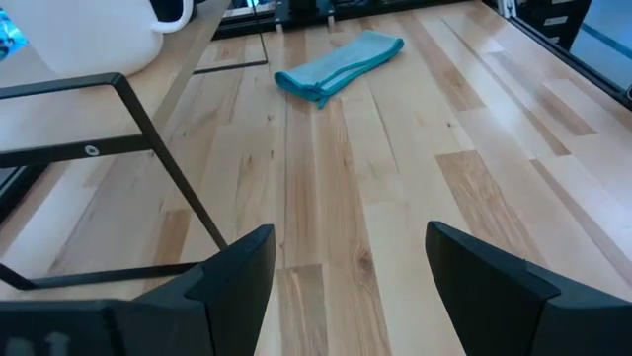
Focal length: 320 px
For this image, determine the depth of the spot at (588, 74).
Around 425 millimetres.
I want to know how far the spot at (528, 207) is from the camera.
291 millimetres from the camera.
Tell me how far into the scene the spot at (171, 61) sits, measured from the camera.
It's about 247 millimetres away.
I need the actual distance from the spot at (163, 187) to the spot at (591, 202), not the on-screen one.
That's roughly 436 millimetres.
